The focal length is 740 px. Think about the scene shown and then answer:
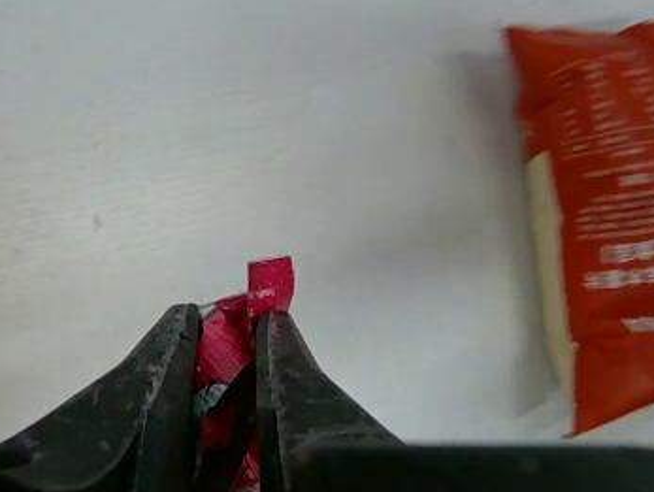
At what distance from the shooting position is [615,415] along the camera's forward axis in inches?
18.76

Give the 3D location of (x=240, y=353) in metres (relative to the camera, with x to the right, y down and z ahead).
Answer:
(-0.017, 0.020, 0.139)

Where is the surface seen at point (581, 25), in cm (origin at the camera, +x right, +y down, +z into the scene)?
(19.4, -16.9, 58.4)

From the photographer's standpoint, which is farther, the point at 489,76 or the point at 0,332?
the point at 489,76

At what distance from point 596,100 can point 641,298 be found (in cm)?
12.5

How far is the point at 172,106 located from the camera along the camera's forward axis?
0.413m

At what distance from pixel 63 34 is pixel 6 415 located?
201 mm

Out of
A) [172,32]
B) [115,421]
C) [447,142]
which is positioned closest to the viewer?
[115,421]

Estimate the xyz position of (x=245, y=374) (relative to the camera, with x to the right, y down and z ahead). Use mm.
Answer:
(-15, 24, 140)

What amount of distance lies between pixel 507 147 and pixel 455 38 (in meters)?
0.085

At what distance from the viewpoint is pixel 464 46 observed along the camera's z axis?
52.4 centimetres

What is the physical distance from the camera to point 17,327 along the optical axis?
360mm

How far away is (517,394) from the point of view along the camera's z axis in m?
0.514

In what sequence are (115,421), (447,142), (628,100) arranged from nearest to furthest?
(115,421)
(628,100)
(447,142)

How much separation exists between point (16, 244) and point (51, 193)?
3.2 cm

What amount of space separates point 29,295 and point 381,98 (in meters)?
0.252

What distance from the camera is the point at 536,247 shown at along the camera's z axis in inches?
20.74

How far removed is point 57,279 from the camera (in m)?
0.372

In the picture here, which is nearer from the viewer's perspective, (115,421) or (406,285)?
(115,421)

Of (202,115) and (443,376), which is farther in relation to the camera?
(443,376)

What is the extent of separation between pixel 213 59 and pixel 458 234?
199 mm

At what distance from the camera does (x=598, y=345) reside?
48.0cm

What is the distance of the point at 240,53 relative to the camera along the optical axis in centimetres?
43.8
